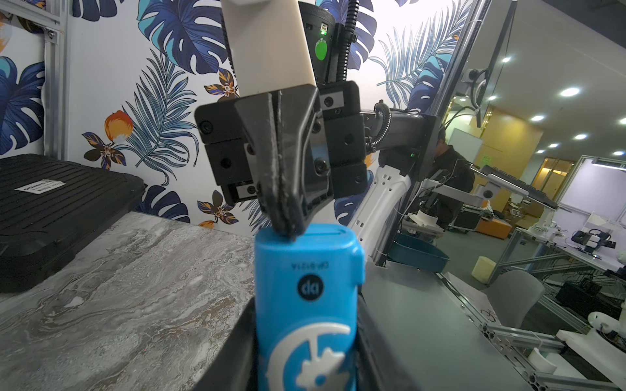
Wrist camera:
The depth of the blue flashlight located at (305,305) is 6.5 centimetres.
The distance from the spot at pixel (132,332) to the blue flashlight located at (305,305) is 41.9 centimetres.
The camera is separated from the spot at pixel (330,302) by 6.6 centimetres.
